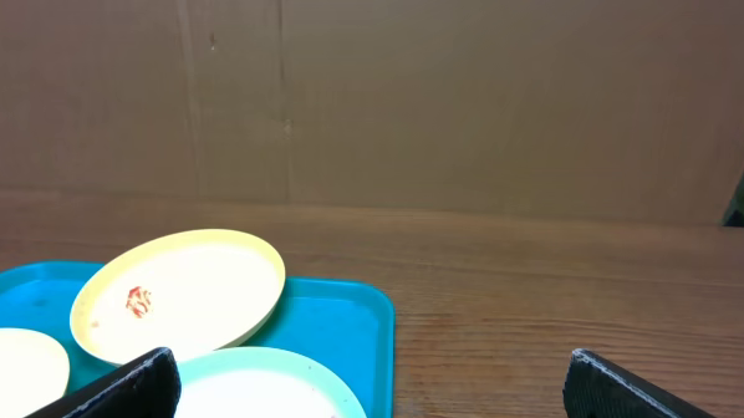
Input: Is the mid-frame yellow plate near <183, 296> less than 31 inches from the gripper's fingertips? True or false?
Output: true
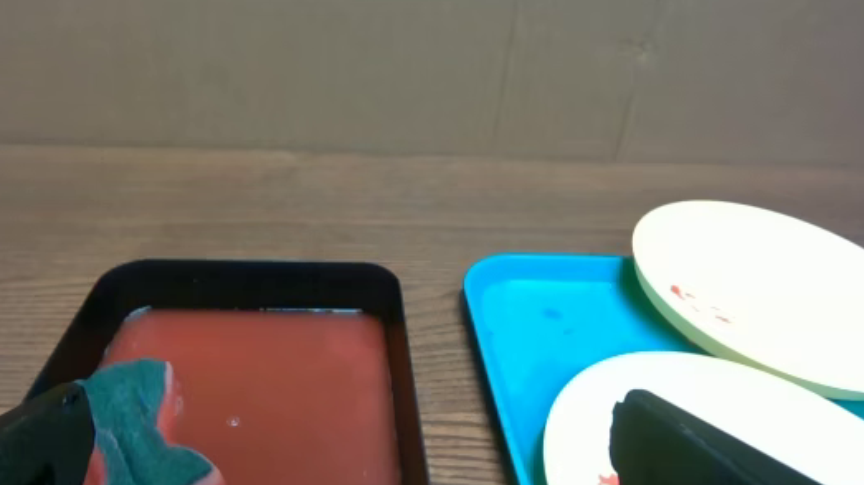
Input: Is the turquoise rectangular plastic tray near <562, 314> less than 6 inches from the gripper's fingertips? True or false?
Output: false
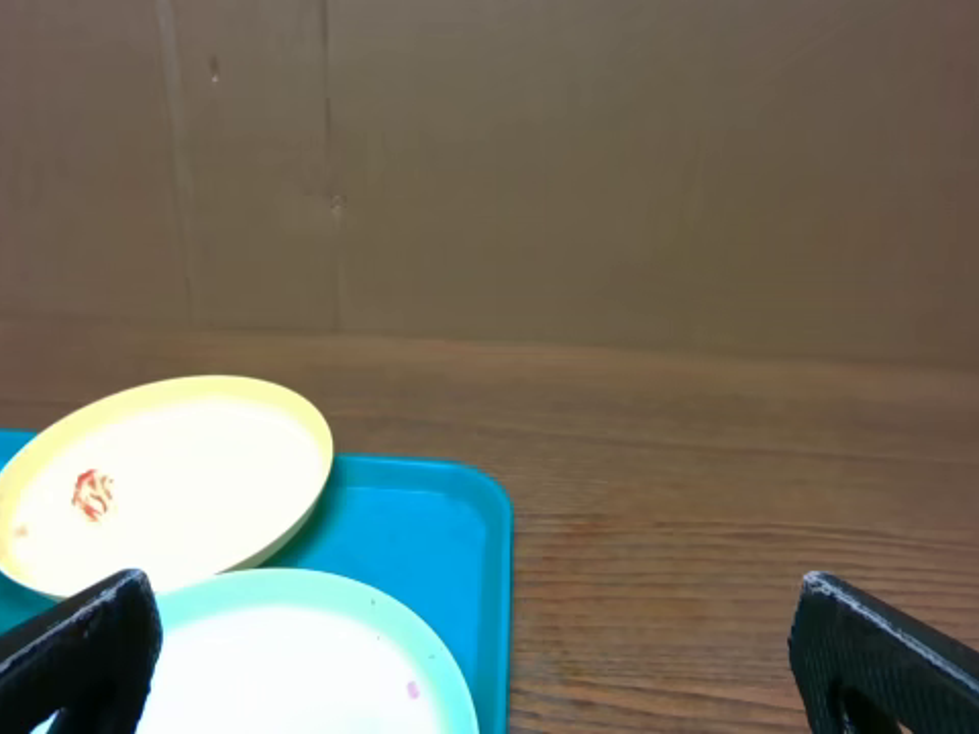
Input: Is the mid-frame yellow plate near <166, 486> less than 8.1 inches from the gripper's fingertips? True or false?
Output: false
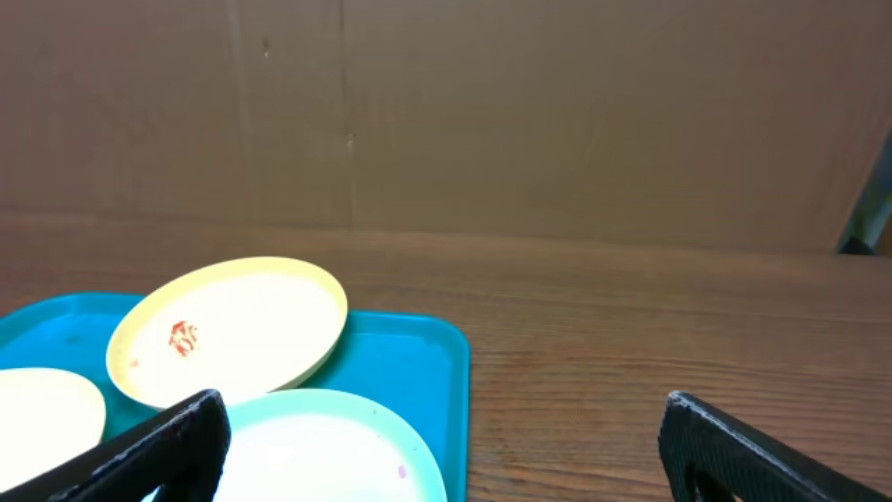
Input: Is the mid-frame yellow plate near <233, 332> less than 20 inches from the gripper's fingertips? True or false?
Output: true
